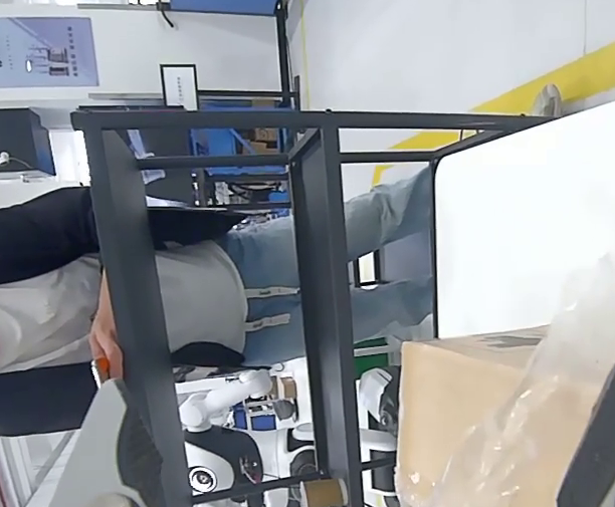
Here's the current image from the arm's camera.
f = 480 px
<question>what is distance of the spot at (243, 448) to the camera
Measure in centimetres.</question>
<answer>approx. 175.1cm</answer>
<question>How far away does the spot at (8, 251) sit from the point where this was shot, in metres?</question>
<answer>approx. 0.885m</answer>
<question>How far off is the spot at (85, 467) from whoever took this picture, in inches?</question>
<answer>approx. 3.8in</answer>
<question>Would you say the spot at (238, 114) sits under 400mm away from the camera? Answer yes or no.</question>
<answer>no</answer>
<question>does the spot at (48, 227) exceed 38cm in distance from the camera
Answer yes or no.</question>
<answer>yes</answer>
